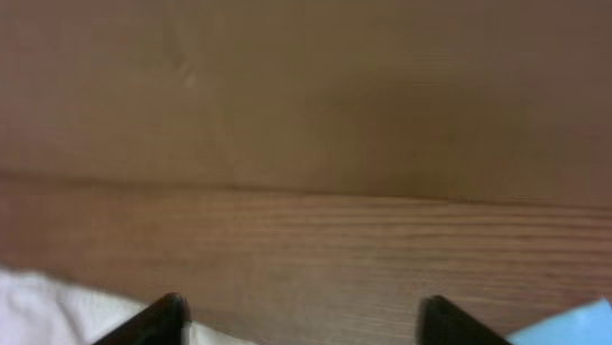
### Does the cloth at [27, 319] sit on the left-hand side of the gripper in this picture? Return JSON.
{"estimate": true}

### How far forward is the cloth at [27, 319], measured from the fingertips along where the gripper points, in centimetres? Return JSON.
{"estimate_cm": 14.5}

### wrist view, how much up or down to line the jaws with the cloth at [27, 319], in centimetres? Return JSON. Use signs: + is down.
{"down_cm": 15.3}

